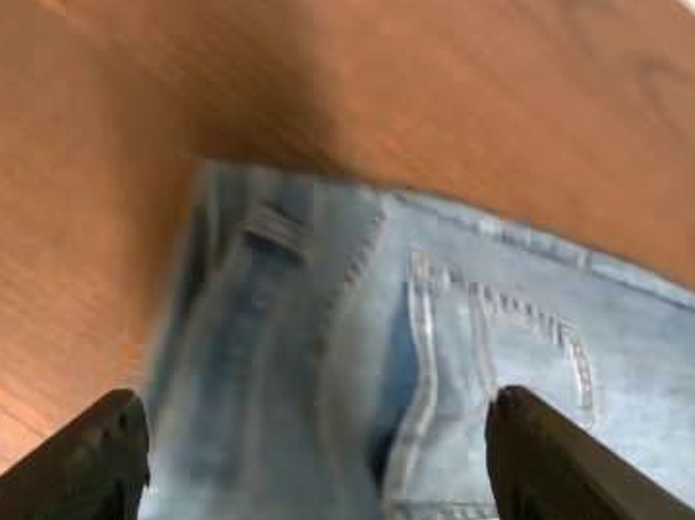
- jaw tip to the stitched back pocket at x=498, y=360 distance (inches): 12.0
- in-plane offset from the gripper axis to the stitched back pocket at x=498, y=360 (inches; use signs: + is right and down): [4.2, 7.1]
